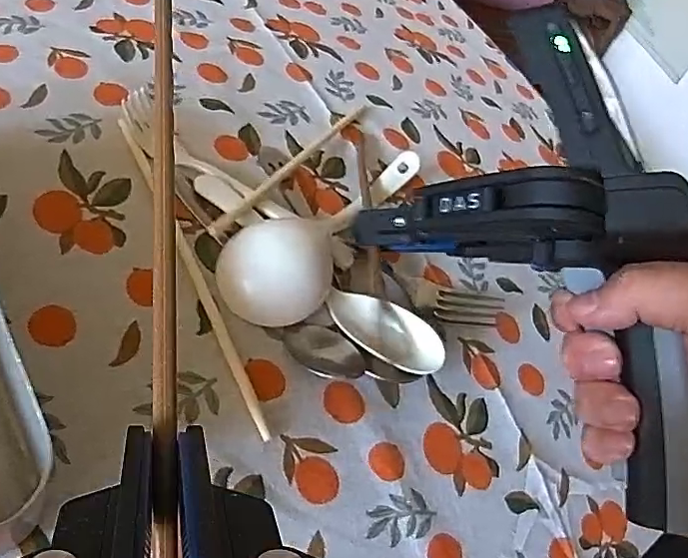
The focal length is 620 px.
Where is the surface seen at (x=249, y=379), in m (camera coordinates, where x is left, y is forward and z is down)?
(0.042, 0.272, 0.045)

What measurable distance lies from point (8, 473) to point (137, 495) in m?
0.144

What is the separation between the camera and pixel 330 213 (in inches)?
14.07

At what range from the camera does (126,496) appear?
92mm

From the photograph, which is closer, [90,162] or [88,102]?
[90,162]

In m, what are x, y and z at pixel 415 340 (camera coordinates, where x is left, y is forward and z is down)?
(-0.037, 0.307, 0.030)

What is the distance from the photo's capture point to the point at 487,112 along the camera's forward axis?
1.726 ft

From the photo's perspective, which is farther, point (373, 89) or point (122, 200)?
point (373, 89)

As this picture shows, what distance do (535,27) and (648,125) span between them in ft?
5.898

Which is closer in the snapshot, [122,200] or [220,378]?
[220,378]

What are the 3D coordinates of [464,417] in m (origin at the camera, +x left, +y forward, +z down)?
(-0.067, 0.318, 0.072)

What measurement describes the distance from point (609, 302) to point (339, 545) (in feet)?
0.490

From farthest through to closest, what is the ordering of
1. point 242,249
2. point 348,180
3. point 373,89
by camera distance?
point 373,89 > point 348,180 > point 242,249

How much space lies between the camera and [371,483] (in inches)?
10.67

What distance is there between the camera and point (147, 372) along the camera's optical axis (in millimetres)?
250

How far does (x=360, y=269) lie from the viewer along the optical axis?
341mm

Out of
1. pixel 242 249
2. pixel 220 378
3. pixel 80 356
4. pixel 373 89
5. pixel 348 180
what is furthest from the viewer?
pixel 373 89

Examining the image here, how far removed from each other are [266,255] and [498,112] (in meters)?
0.336

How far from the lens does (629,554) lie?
0.324 metres

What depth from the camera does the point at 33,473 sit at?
0.201 m

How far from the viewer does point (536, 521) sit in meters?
0.303

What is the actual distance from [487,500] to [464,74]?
39.3cm

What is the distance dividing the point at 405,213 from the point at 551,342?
173mm
